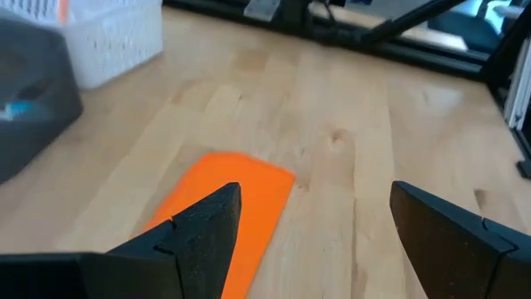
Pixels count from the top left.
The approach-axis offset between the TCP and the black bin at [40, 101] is 15.1 cm.
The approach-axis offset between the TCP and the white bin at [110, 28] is 23.5 cm.
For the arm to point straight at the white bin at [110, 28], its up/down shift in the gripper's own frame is 6.5 cm up.
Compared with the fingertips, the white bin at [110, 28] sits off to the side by 20.3 cm left.
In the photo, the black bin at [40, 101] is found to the left of the gripper.
